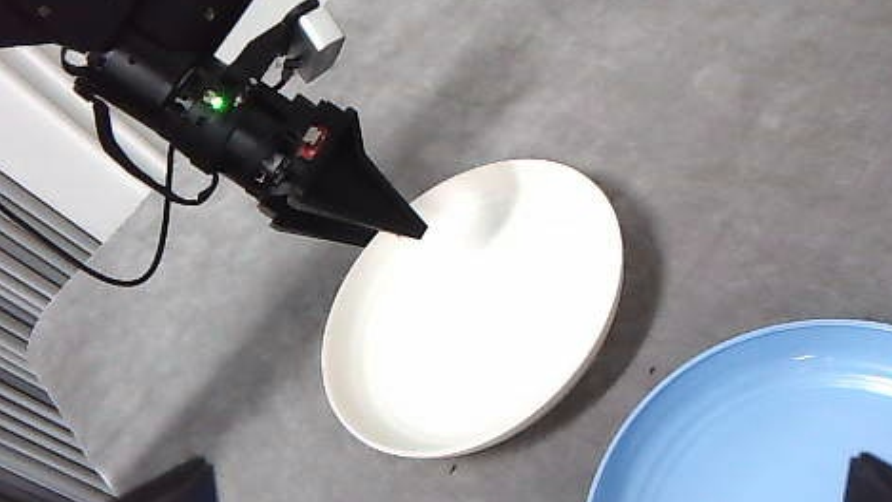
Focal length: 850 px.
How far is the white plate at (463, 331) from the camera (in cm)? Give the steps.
Physical span: about 19.5 cm
Opposite edges: (353, 433), (598, 188)
Span in the image = sqrt((598 - 353)^2 + (433 - 188)^2) = 346 px
Depth = focal length * physical span / span in the image = 850 * 19.5 / 346 = 47.9 cm
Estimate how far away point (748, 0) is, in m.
0.56
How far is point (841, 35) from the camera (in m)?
0.50
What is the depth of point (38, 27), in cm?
38.6
